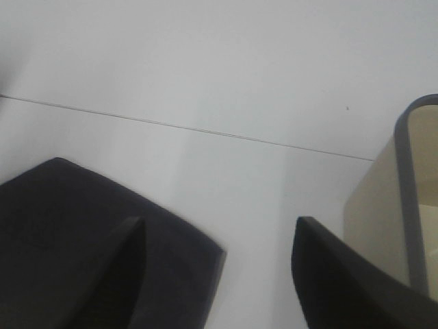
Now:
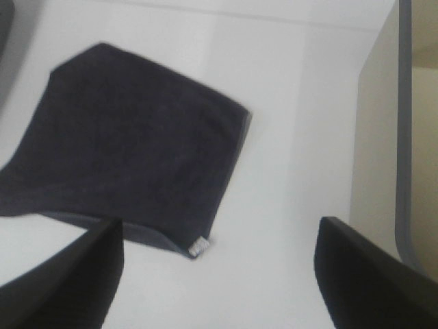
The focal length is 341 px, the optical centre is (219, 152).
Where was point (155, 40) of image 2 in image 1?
[119, 157]
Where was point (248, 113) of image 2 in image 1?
[222, 251]
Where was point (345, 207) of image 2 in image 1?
out of view
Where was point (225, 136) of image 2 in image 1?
[194, 282]
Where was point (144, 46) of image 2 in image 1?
[106, 164]
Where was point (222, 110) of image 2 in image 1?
[192, 246]
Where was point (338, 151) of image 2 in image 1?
hidden
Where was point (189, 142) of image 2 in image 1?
[149, 289]
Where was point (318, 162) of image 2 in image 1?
hidden
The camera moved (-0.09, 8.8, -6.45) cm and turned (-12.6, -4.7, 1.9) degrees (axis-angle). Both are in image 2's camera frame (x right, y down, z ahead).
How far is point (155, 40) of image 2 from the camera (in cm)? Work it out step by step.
Same point in image 1: (119, 157)
Lens distortion: small
Corrected for the turn = (119, 157) rotated by (12.6, 4.7, -1.9) degrees = (146, 85)
Disparity in y = 85 - 40 = 45 px
Pixels from centre = 85 - 152 = -67 px
Depth = (focal length * move down - pixels from centre * move ahead) / disparity = (341 * 8.8 - (-67) * (-6.45)) / 45 = (3000.8 - 432.15) / 45 = 2568.65 / 45 = 57.1 cm
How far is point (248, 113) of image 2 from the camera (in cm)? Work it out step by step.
Same point in image 1: (222, 251)
Lens distortion: small
Corrected for the turn = (222, 251) rotated by (12.6, 4.7, -1.9) degrees = (251, 173)
Disparity in y = 173 - 113 = 60 px
Pixels from centre = 173 - 152 = 21 px
Depth = (focal length * move down - pixels from centre * move ahead) / disparity = (341 * 8.8 - 21 * (-6.45)) / 60 = (3000.8 - (-135.45)) / 60 = 3136.25 / 60 = 52.3 cm
